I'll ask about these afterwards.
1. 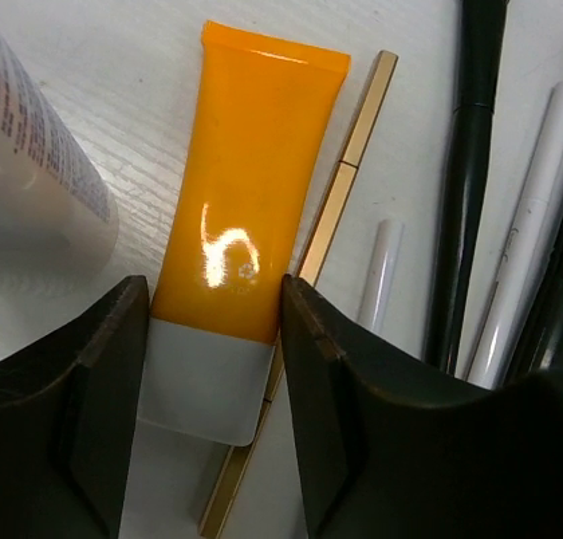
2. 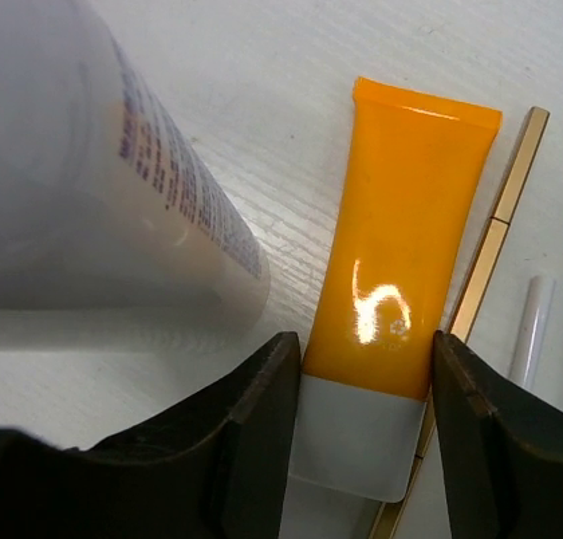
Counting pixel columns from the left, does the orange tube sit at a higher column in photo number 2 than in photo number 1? Yes
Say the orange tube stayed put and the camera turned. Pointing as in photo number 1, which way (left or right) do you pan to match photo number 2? Left
